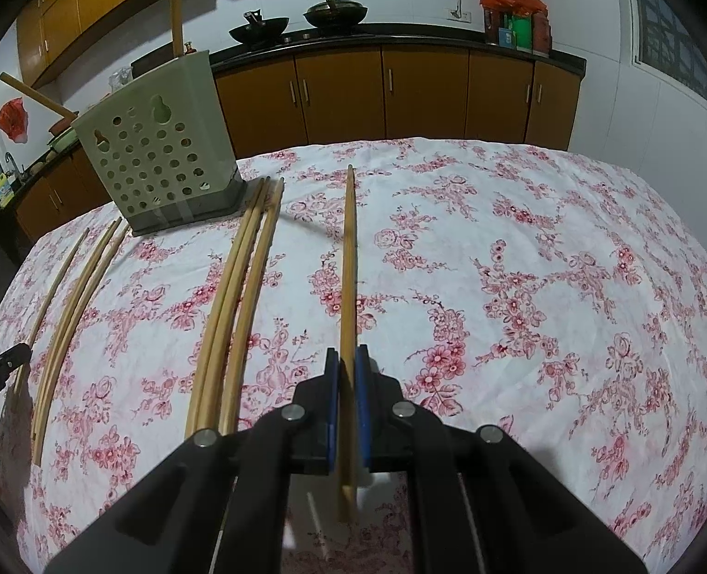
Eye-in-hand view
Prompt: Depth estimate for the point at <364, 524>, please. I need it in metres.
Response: Roughly 0.08 m.

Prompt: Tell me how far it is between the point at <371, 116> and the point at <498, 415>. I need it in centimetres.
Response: Approximately 135 cm.

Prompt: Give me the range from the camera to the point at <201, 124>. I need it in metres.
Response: About 0.16 m.

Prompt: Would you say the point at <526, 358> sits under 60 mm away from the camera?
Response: no

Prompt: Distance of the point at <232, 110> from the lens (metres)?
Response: The depth is 1.05 m.

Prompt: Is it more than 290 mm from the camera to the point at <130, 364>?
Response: no

